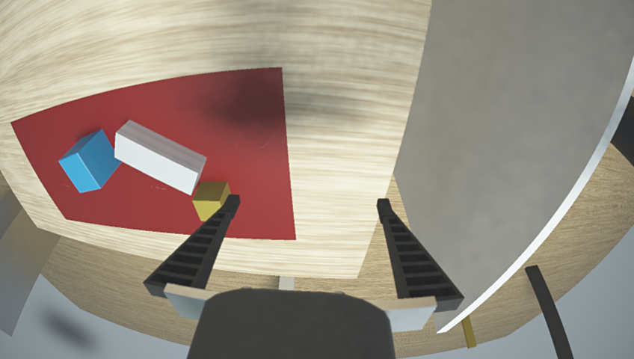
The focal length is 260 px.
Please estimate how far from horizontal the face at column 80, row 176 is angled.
~0 degrees.

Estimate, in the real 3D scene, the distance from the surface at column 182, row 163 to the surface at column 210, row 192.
~50 millimeters.

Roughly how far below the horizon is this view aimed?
~50 degrees.

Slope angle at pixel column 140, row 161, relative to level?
~0 degrees.

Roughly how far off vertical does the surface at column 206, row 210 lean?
~90 degrees.

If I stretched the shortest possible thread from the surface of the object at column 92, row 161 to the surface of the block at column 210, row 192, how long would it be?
~121 millimeters.

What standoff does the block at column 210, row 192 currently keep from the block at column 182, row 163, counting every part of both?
~4 millimeters.

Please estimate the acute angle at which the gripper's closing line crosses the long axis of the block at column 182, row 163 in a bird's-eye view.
~31 degrees.

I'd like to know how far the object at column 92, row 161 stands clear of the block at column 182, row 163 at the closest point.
~29 millimeters.

